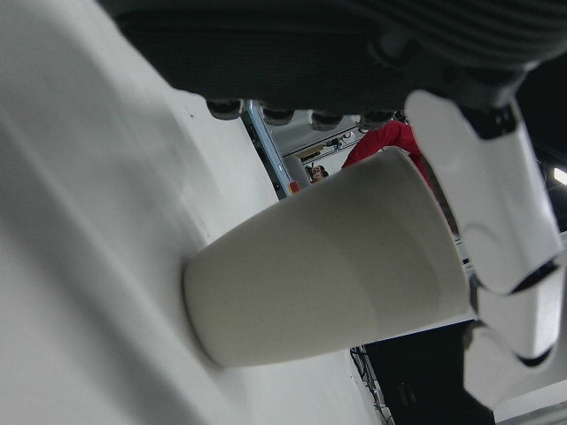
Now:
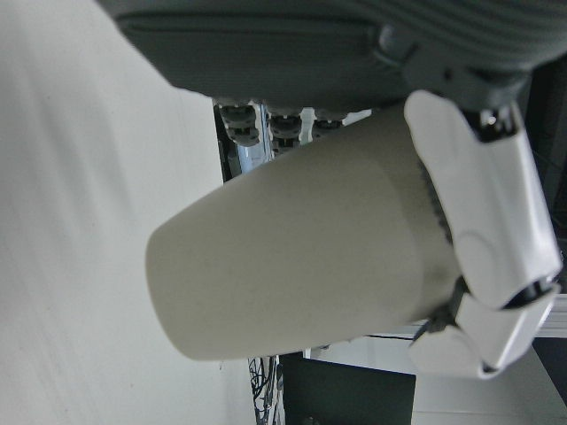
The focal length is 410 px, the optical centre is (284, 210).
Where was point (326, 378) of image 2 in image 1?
[403, 348]
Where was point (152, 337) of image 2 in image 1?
[341, 390]
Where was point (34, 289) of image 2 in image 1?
[324, 402]
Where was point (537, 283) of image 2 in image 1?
on the gripper
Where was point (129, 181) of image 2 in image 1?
hidden
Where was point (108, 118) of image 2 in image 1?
hidden
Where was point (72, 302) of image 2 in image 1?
[328, 397]
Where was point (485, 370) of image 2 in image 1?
on the gripper
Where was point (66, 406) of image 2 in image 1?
out of view
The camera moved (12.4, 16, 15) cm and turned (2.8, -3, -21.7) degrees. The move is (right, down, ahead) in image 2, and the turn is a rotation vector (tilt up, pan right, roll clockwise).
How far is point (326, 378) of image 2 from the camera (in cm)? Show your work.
Match in image 1: (403, 348)
Lens distortion: small
With the camera's turn undone = (403, 348) rotated by (-2.8, 3, 21.7) degrees = (363, 412)
Disparity in x = 363 - 326 = 37 px
Pixels from centre = 363 - 284 = 79 px
Depth = (focal length * move right - pixels from centre * move ahead) / disparity = (410 * 12.4 - 79 * 15) / 37 = (5084 - 1185) / 37 = 3899 / 37 = 105.4 cm
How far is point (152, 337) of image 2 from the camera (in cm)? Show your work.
Match in image 1: (341, 390)
Lens distortion: small
With the camera's turn undone = (341, 390) rotated by (-2.8, 3, 21.7) degrees = (287, 428)
Disparity in x = 287 - 152 = 135 px
Pixels from centre = 287 - 284 = 3 px
Depth = (focal length * move right - pixels from centre * move ahead) / disparity = (410 * 12.4 - 3 * 15) / 135 = (5084 - 45) / 135 = 5039 / 135 = 37.3 cm
